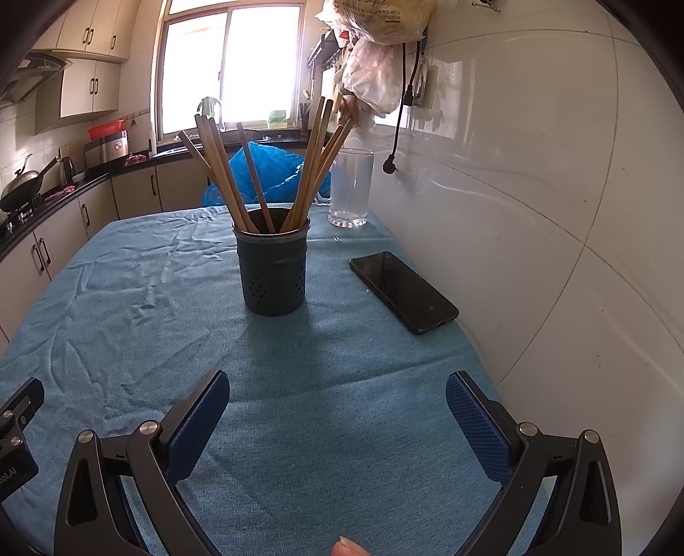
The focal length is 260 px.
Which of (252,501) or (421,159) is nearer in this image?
(252,501)

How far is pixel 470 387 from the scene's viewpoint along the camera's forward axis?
0.091 metres

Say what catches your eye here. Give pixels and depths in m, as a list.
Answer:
- dark holder (274, 274): 0.257 m
- blue cloth (128, 300): 0.279 m
- chopsticks (316, 171): 0.258 m

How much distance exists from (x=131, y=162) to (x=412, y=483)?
1.949 meters

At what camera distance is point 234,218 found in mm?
243

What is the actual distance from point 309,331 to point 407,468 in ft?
0.555

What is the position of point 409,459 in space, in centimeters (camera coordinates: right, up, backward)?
(5.7, -12.8, -17.2)

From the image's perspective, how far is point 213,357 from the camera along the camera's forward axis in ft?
0.768

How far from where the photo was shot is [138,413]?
167 mm

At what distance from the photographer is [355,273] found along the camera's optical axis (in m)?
0.374

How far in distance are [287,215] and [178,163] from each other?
4.600 feet

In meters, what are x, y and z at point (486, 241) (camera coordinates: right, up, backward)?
(0.251, 0.092, -0.385)

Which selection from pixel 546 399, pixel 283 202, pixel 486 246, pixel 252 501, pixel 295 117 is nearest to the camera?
pixel 252 501

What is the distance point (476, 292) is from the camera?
0.423m

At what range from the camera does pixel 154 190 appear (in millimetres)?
1205

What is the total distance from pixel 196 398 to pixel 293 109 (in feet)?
6.922

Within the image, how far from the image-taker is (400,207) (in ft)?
2.228

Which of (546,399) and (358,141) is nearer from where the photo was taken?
(546,399)
